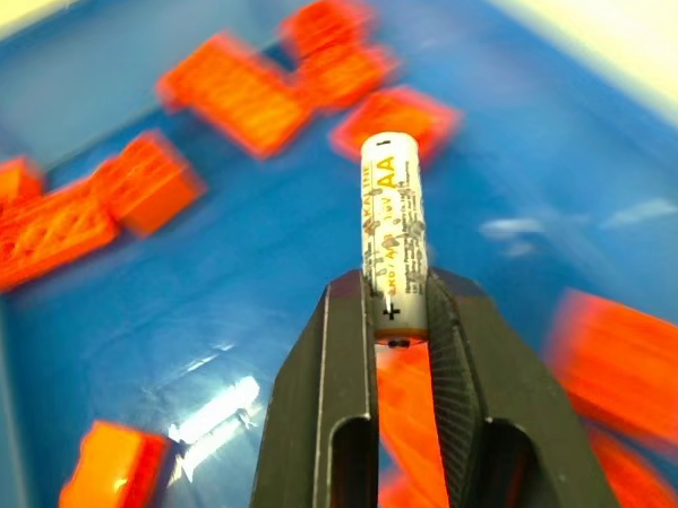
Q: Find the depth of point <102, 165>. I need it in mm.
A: 189 mm
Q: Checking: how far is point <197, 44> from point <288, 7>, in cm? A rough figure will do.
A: 5 cm
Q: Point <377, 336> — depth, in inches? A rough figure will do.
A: 4 in
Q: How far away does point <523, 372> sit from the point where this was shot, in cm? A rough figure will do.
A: 6 cm
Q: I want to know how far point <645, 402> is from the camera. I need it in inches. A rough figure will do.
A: 5 in
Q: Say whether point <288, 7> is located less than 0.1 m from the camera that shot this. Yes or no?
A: No
